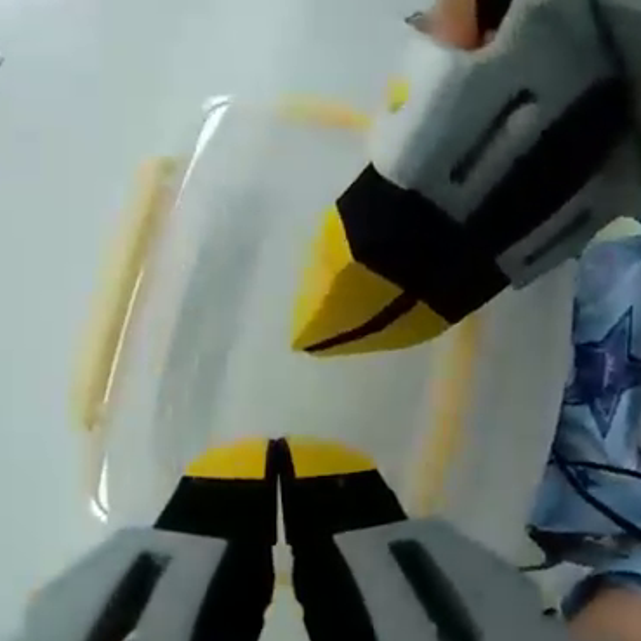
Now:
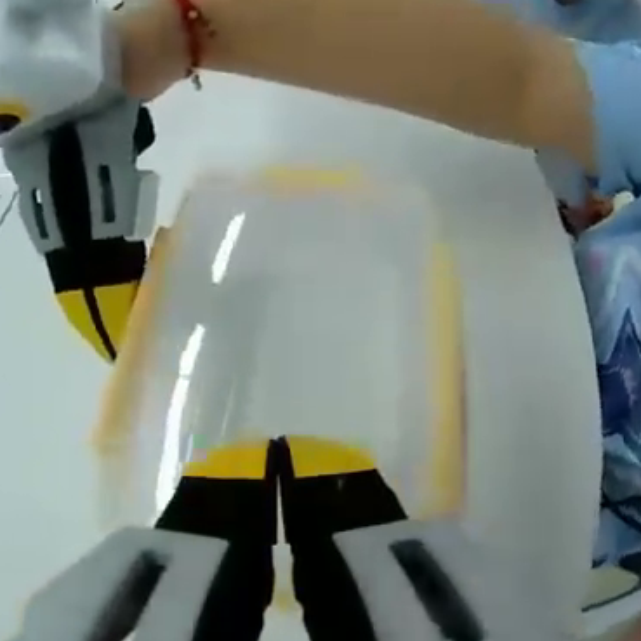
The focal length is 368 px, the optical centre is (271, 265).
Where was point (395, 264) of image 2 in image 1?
hidden
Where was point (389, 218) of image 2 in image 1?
hidden
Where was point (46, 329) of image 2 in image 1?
[14, 239]
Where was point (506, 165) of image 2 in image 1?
hidden
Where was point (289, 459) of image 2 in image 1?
on the gripper
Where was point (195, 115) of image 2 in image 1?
[205, 1]
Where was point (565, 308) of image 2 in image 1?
[556, 305]
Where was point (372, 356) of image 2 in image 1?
hidden
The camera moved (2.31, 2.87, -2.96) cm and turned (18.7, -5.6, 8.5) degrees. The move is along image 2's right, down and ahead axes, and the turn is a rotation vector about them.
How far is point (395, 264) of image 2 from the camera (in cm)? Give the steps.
In image 1: hidden, so can't triangulate
Estimated depth ~ 24.4 cm
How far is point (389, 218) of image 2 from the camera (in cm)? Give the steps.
In image 1: hidden, so can't triangulate
Estimated depth ~ 26.6 cm
